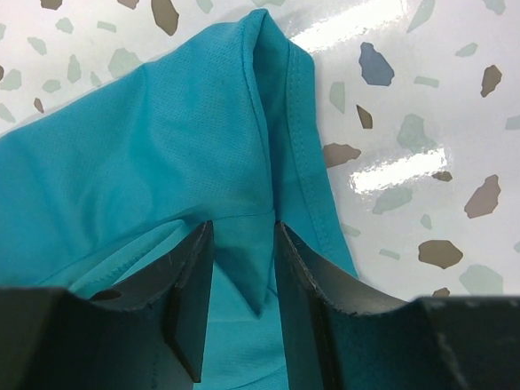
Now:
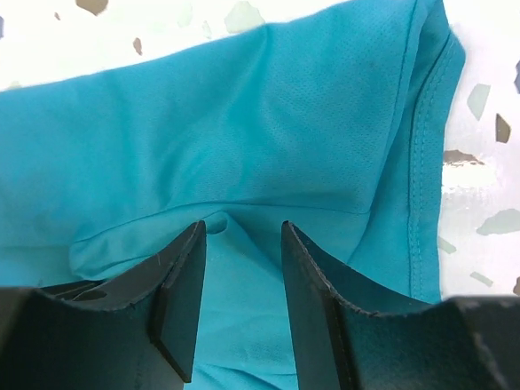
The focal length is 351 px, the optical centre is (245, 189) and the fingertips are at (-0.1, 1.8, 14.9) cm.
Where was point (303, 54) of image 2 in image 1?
[174, 84]
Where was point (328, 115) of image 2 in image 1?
[207, 131]
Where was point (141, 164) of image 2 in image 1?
[63, 212]
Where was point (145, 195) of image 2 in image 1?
[74, 239]
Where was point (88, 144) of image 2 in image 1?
[10, 203]
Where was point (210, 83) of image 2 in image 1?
[106, 126]
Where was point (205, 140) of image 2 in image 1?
[115, 177]
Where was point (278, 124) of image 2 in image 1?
[169, 149]
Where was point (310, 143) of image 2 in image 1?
[200, 160]
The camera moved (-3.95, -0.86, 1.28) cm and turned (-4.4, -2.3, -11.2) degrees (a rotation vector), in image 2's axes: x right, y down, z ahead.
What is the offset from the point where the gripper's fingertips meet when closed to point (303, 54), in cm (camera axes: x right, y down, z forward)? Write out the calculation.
Same point in image 1: (174, 84)
Lens distortion: small
Without the rotation = (174, 84) rotated by (4.4, 2.3, 11.2) degrees = (212, 44)
Disparity in x = 212 - 303 = -91 px
Pixels from centre = 212 - 245 = -33 px
Depth = (focal length * move right - pixels from centre * move ahead) / disparity = (351 * (-3.95) - (-33) * 1.28) / (-91) = (-1386.45 - (-42.24)) / (-91) = -1344.21 / (-91) = 14.8 cm
Right of the camera = (x - centre x) * depth / focal length = (303 - 245) * 14.8 / 351 = 2.4 cm
Down from the camera = (y - centre y) * depth / focal length = (54 - 189) * 14.8 / 351 = -5.7 cm
From the fingertips = (right, down, depth) - fingertips = (2.4, -5.7, 14.8) - (-0.1, 1.8, 14.9) = (2.5, -7.5, -0.1) cm
Between the fingers? no
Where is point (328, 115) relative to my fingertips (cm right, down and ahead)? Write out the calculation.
Same point in image 1: (207, 131)
Lens distortion: small
Without the rotation = (207, 131) rotated by (4.4, 2.3, 11.2) degrees = (235, 98)
Disparity in x = 235 - 328 = -93 px
Pixels from centre = 235 - 245 = -10 px
Depth = (focal length * move right - pixels from centre * move ahead) / disparity = (351 * (-3.95) - (-10) * 1.28) / (-93) = (-1386.45 - (-12.8)) / (-93) = -1373.65 / (-93) = 14.8 cm
Right of the camera = (x - centre x) * depth / focal length = (328 - 245) * 14.8 / 351 = 3.5 cm
Down from the camera = (y - centre y) * depth / focal length = (115 - 189) * 14.8 / 351 = -3.1 cm
From the fingertips = (right, down, depth) - fingertips = (3.5, -3.1, 14.8) - (-0.1, 1.8, 14.9) = (3.6, -4.9, -0.1) cm
Between the fingers? no
